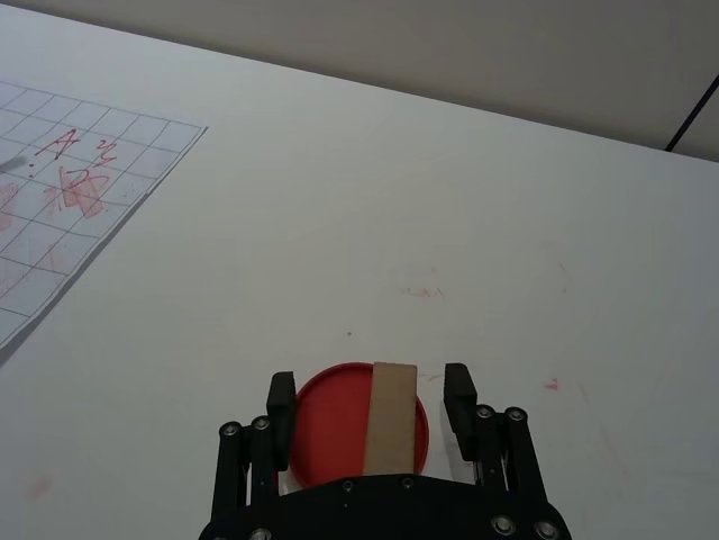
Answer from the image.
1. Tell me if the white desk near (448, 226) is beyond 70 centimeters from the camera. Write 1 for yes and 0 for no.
0
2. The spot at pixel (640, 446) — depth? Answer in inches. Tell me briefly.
The spot at pixel (640, 446) sits 8.3 inches from the camera.
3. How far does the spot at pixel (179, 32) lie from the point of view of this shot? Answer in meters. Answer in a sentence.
The spot at pixel (179, 32) has a depth from the camera of 0.407 meters.
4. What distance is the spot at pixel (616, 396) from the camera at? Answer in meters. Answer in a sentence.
The spot at pixel (616, 396) lies at roughly 0.224 meters from the camera.
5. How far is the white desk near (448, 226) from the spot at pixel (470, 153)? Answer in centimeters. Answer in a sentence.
Measured point to point, the white desk near (448, 226) and the spot at pixel (470, 153) are 7.1 centimeters apart.
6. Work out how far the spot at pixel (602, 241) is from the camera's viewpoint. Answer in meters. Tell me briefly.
The spot at pixel (602, 241) sits 0.279 meters from the camera.
